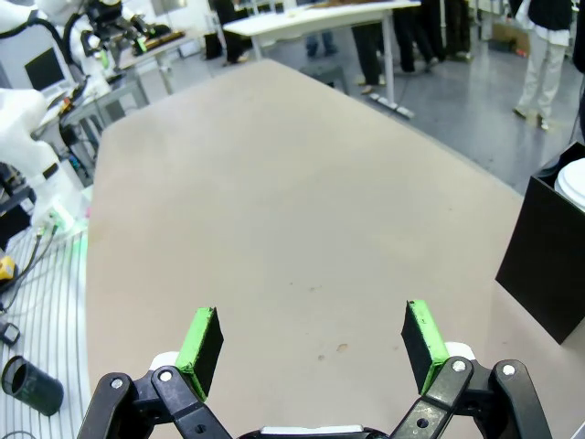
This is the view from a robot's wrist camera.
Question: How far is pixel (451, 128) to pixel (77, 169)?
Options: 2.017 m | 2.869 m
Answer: 2.869 m

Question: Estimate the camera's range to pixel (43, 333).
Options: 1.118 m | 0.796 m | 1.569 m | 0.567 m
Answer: 0.567 m

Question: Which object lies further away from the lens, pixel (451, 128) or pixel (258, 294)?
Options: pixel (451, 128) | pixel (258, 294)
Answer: pixel (451, 128)

